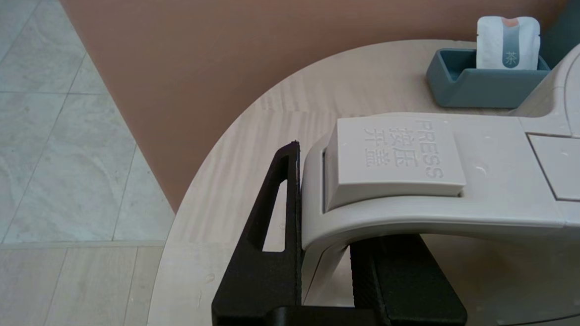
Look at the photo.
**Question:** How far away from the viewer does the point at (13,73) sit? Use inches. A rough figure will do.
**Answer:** 51 in, roughly.

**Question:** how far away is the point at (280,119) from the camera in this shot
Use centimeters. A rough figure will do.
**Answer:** The depth is 30 cm.

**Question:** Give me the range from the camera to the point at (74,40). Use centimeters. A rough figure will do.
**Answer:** Approximately 143 cm.

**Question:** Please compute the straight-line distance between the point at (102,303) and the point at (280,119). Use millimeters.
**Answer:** About 878 mm, straight-line.

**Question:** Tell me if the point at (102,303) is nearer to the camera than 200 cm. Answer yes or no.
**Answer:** yes

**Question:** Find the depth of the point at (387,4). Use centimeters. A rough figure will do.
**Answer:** Depth: 38 cm.

